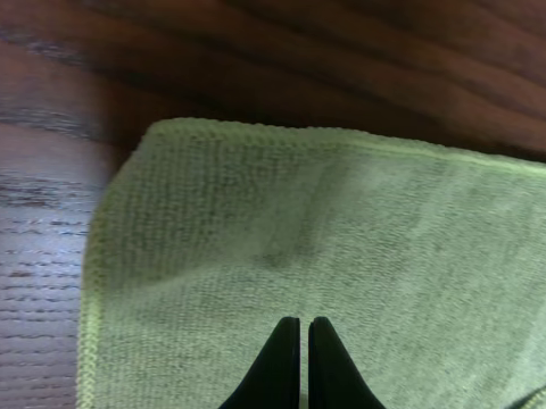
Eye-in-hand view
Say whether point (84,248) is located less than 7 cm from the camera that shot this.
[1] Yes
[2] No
2
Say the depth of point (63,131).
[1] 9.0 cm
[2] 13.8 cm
1
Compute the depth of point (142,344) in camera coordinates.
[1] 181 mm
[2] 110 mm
2
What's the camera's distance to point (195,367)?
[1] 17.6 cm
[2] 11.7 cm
2
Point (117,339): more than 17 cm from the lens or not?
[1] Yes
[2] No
2
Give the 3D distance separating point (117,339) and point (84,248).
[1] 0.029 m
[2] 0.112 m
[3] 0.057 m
1
